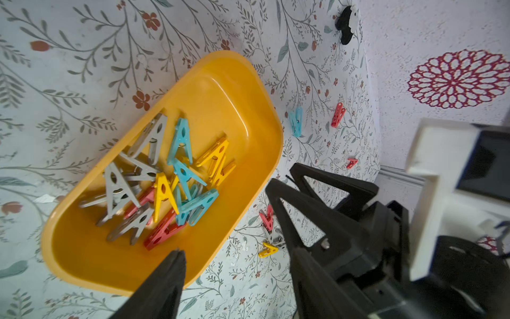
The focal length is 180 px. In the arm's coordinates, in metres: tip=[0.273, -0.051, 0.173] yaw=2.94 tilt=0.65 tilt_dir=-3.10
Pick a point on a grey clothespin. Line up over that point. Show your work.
Grey clothespin: at (153, 133)
Spot straight below the gripper: (163, 165)
Gap right in the image: about -0.008 m
Gap up in the image: about 0.041 m
Image right, in the arm's axes = (cos(yaw), sin(yaw)) = (cos(2.94), sin(2.94)) = (-0.980, 0.200)
Image up, in the arm's axes = (-sin(yaw), cos(yaw)) = (-0.200, -0.980)
Move = gap right * image right + gap up * image up = -0.008 * (-0.980, 0.200) + 0.041 * (-0.200, -0.980) = (0.000, -0.042) m
Goal = tip + move = (0.273, -0.051) + (0.000, -0.042) = (0.273, -0.093) m
Length of the move = sqrt(0.000^2 + (-0.042)^2) = 0.042 m
Lined up already (within 0.02 m)? 0.042 >= 0.02, so no
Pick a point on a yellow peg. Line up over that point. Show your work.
Yellow peg: at (215, 154)
Spot straight below the gripper: (163, 165)
Gap right in the image: about 0.067 m
Gap up in the image: about 0.003 m
Image right, in the arm's axes = (cos(yaw), sin(yaw)) = (cos(2.94), sin(2.94)) = (-0.980, 0.200)
Image up, in the arm's axes = (-sin(yaw), cos(yaw)) = (-0.200, -0.980)
Move = gap right * image right + gap up * image up = 0.067 * (-0.980, 0.200) + 0.003 * (-0.200, -0.980) = (-0.066, 0.010) m
Goal = tip + move = (0.273, -0.051) + (-0.066, 0.010) = (0.207, -0.041) m
Length of the move = sqrt((-0.066)^2 + 0.010^2) = 0.067 m
Lined up already (within 0.02 m)? 0.067 >= 0.02, so no
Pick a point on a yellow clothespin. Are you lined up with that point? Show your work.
Yellow clothespin: at (271, 249)
Spot straight below the gripper: (163, 165)
Gap right in the image: about 0.203 m
Gap up in the image: about -0.238 m
Image right, in the arm's axes = (cos(yaw), sin(yaw)) = (cos(2.94), sin(2.94)) = (-0.980, 0.200)
Image up, in the arm's axes = (-sin(yaw), cos(yaw)) = (-0.200, -0.980)
Move = gap right * image right + gap up * image up = 0.203 * (-0.980, 0.200) + (-0.238) * (-0.200, -0.980) = (-0.151, 0.274) m
Goal = tip + move = (0.273, -0.051) + (-0.151, 0.274) = (0.122, 0.223) m
Length of the move = sqrt((-0.151)^2 + 0.274^2) = 0.313 m
Lined up (within 0.02 m)? 0.313 >= 0.02, so no
